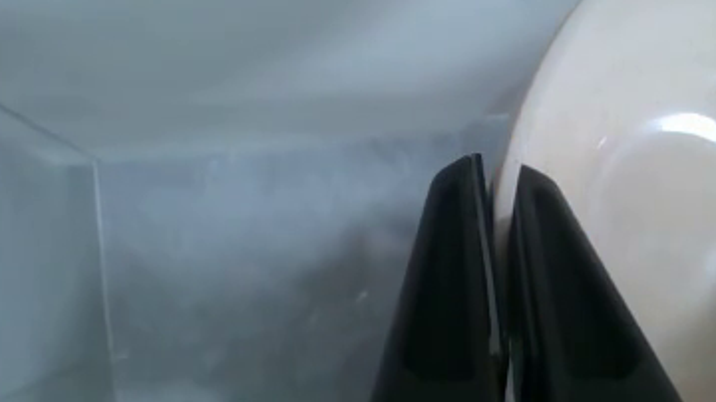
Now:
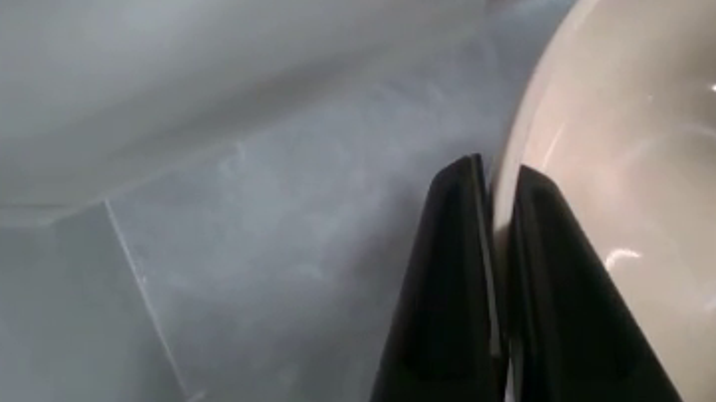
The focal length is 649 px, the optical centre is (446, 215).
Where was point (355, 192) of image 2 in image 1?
[317, 217]
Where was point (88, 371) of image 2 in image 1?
[61, 304]
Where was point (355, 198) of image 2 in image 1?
[315, 222]
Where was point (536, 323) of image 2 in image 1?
on the gripper
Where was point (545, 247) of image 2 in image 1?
on the gripper
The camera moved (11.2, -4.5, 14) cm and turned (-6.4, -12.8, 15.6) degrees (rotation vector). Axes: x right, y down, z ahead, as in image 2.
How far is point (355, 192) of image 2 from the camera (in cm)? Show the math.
In image 1: (317, 217)
Lens distortion: small
Corrected for the turn = (317, 217) rotated by (6.4, 12.8, -15.6) degrees = (457, 160)
Disparity in x = 457 - 355 = 102 px
Pixels from centre = 457 - 446 = 11 px
Depth = (focal length · move right - pixels from centre · move ahead) / disparity = (649 · 11.2 - 11 · 14) / 102 = (7268.8 - 154) / 102 = 7114.8 / 102 = 69.8 cm
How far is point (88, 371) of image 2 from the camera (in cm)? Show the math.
In image 1: (61, 304)
Lens distortion: small
Corrected for the turn = (61, 304) rotated by (6.4, 12.8, -15.6) degrees = (263, 298)
Disparity in x = 263 - 88 = 175 px
Pixels from centre = 263 - 446 = -183 px
Depth = (focal length · move right - pixels from centre · move ahead) / disparity = (649 · 11.2 - (-183) · 14) / 175 = (7268.8 - (-2562)) / 175 = 9830.8 / 175 = 56.2 cm
